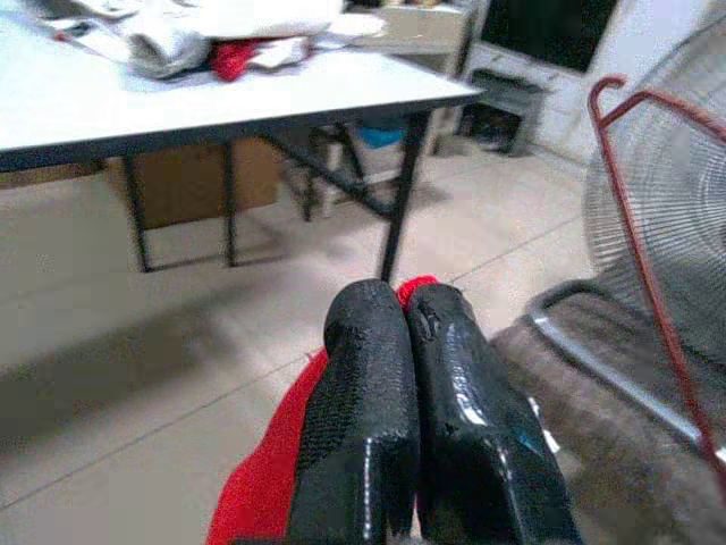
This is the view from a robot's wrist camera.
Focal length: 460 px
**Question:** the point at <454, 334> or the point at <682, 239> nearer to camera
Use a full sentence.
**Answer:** Of the two, the point at <454, 334> and the point at <682, 239>, the one nearest the camera is the point at <454, 334>.

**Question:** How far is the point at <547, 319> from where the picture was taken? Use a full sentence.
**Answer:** The point at <547, 319> lies at roughly 0.710 metres from the camera.

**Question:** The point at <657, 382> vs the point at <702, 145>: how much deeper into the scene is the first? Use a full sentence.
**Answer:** Relative to the point at <702, 145>, the point at <657, 382> is further back by 0.125 metres.

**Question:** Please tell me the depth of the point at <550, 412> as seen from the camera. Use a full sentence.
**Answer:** Along the camera's viewing axis, the point at <550, 412> is 0.644 metres out.

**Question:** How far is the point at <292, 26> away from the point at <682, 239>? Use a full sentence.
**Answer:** A straight line from the point at <292, 26> to the point at <682, 239> would be 0.578 metres long.

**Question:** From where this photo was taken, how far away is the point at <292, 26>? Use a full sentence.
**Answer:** In camera coordinates, the point at <292, 26> has a depth of 0.605 metres.

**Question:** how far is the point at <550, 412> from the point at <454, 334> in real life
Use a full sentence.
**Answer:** From the point at <454, 334> to the point at <550, 412> it is 0.649 metres.

